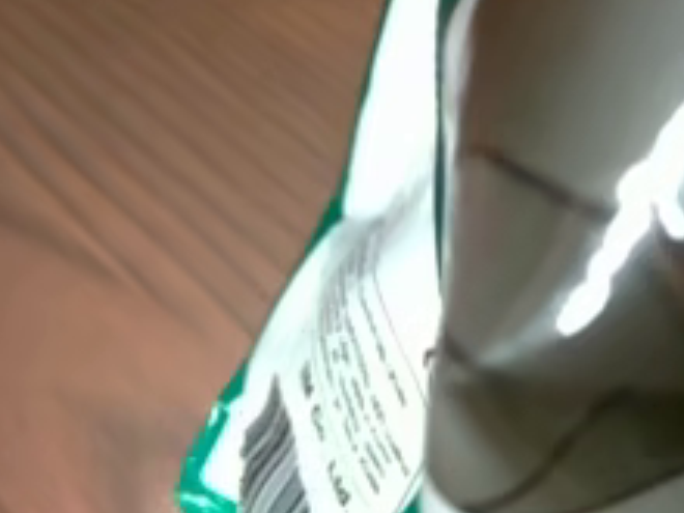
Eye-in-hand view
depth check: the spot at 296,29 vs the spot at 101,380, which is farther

the spot at 101,380

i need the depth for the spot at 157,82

0.256 metres

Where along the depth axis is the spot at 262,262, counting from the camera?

0.241 metres

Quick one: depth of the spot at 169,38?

0.253 metres

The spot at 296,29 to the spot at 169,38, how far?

0.037 metres

